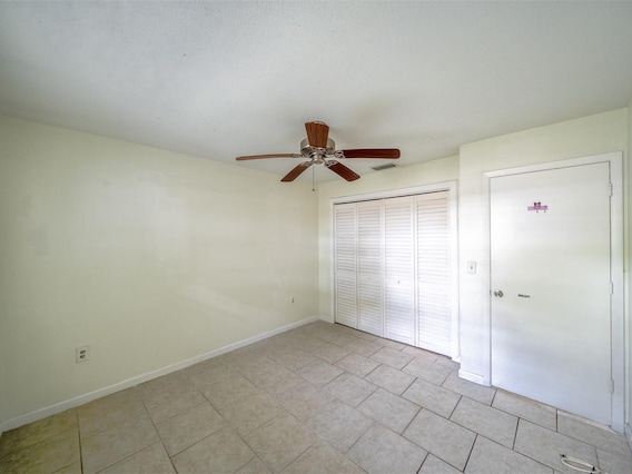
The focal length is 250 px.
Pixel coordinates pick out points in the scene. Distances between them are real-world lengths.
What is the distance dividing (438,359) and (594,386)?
1267 mm

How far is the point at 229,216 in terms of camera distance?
10.7 feet

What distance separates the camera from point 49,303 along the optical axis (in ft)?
6.91

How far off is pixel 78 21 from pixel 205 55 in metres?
0.51

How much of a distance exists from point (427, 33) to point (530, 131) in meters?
1.70

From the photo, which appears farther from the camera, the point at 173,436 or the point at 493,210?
the point at 493,210

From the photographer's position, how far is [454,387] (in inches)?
92.6

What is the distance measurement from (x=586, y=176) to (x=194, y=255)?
3801mm

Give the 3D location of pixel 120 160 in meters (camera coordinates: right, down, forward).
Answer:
(-1.90, -0.74, 2.45)

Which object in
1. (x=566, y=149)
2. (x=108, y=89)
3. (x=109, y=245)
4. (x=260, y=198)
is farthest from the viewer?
(x=260, y=198)

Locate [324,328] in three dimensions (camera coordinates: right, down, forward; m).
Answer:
(0.14, 1.48, 3.95)

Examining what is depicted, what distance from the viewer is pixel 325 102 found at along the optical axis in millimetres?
1733

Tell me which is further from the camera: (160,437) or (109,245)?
(109,245)

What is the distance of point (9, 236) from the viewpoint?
1.95m

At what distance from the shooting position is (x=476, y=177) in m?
2.44

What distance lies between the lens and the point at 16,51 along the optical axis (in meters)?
1.29

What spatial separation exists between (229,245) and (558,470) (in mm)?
3430

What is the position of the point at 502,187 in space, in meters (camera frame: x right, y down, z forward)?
(1.77, -0.47, 2.30)

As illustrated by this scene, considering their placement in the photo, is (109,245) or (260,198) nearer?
(109,245)

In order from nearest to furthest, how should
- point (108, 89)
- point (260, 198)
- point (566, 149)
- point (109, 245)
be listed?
point (108, 89), point (566, 149), point (109, 245), point (260, 198)

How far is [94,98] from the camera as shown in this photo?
1716mm

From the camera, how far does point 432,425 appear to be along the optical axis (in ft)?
6.20

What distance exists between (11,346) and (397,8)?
3376 millimetres
